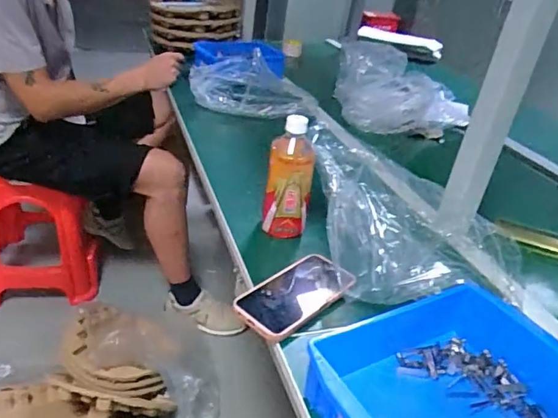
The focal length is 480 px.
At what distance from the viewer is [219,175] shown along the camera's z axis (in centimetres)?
136.9

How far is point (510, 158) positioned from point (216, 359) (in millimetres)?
951

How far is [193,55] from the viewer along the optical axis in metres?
1.436

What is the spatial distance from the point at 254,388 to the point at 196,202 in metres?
0.906

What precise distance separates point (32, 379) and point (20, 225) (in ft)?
2.446

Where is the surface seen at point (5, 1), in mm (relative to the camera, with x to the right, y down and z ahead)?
(-587, -446, 1003)

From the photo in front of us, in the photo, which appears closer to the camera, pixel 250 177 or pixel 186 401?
pixel 186 401

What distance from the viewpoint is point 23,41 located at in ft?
3.395

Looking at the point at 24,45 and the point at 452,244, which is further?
the point at 24,45

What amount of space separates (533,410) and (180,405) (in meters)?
0.867

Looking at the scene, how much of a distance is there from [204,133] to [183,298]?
545mm

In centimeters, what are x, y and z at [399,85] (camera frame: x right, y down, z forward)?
(30.5, -31.3, 124.5)

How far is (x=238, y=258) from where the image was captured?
715 millimetres

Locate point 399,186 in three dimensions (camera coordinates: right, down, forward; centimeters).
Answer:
(18.7, -3.6, 76.8)

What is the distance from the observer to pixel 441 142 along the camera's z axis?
1220mm

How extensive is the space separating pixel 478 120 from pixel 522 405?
0.391 m

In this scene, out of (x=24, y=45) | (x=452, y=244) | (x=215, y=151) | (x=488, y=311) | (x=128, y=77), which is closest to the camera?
(x=488, y=311)

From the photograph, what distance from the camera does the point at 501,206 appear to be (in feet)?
3.604

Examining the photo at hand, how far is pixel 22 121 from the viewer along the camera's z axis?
115.3cm

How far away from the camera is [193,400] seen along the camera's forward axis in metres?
1.165

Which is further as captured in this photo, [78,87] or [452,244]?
[78,87]

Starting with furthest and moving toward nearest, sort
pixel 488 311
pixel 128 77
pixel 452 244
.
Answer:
pixel 128 77 → pixel 452 244 → pixel 488 311

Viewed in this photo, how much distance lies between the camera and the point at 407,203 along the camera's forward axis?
2.530ft
